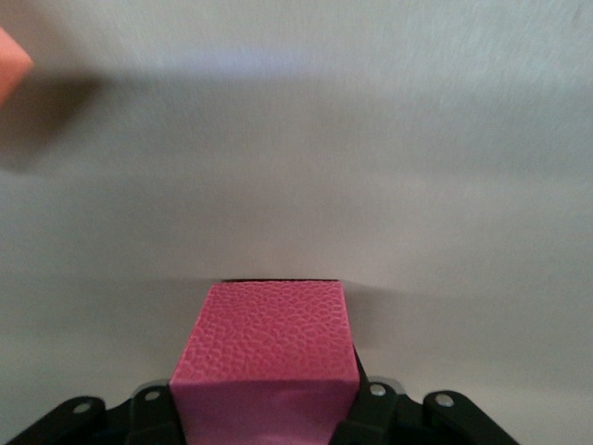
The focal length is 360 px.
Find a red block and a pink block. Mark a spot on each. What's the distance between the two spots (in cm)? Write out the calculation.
Red block: pixel (15, 60), depth ≈ 12.3 cm
Pink block: pixel (266, 373), depth ≈ 11.4 cm
Offset across the image ≈ 13.6 cm
Depth offset = 12.3 − 11.4 = 0.9 cm
Straight-line distance = √(offset across the image² + depth offset²) = √(13.6² + 0.9²) = 13.6 cm
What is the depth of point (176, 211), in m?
0.15
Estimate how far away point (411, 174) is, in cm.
13.9
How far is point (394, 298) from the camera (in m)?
0.16
